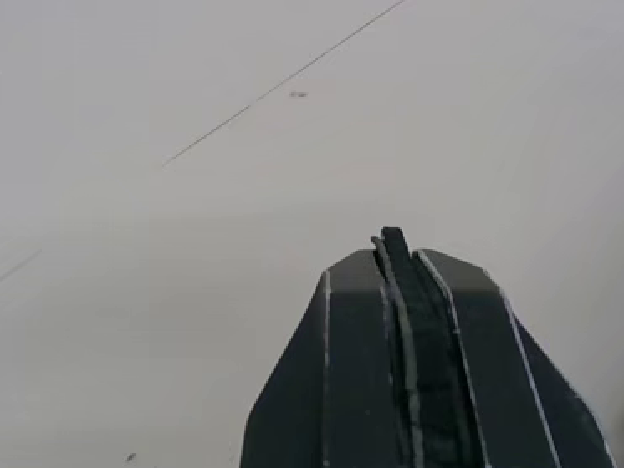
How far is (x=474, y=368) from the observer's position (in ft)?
0.198

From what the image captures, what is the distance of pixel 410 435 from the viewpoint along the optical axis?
0.188 ft

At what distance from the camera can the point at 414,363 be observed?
63mm

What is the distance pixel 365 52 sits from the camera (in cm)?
18.7

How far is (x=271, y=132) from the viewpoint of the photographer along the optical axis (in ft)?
0.544

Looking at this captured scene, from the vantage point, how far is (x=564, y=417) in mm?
58

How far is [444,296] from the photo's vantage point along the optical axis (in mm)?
69

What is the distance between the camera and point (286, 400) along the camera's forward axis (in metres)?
0.061

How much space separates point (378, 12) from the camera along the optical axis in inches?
7.93
